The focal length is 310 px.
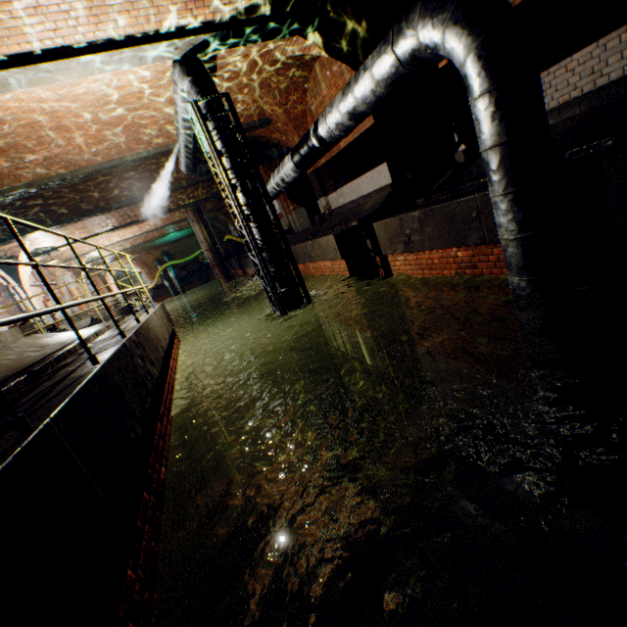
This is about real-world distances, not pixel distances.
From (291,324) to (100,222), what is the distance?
51.6 ft

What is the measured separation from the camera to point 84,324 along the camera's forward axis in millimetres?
17719

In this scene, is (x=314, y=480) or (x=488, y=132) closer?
(x=488, y=132)

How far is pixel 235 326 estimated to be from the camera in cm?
2722

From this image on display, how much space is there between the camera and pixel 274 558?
5.37 m

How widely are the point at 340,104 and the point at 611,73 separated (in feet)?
12.1

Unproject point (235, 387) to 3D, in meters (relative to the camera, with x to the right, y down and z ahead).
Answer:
(-3.82, 3.63, 15.39)

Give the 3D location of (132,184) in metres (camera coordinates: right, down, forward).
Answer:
(-7.61, -5.42, 13.20)

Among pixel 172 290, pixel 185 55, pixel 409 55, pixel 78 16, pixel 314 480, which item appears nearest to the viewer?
pixel 409 55

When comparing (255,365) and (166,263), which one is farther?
(166,263)

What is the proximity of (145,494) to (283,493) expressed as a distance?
5.29 meters

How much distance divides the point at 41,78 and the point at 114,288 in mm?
35302

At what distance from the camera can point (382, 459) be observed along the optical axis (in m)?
7.23

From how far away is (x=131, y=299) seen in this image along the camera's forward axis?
36.8 metres

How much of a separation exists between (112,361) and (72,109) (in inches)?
299

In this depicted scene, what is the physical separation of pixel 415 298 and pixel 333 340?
618 centimetres

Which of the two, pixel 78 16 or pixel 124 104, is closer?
pixel 78 16

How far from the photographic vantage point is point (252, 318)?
25.9 meters

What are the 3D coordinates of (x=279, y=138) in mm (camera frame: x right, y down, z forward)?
(-1321, -6833, 12250)

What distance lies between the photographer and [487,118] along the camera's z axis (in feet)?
10.5

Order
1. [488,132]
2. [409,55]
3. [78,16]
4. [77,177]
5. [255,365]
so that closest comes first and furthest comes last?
[488,132], [409,55], [78,16], [77,177], [255,365]

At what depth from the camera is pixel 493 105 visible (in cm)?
312

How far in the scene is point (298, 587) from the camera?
486 centimetres
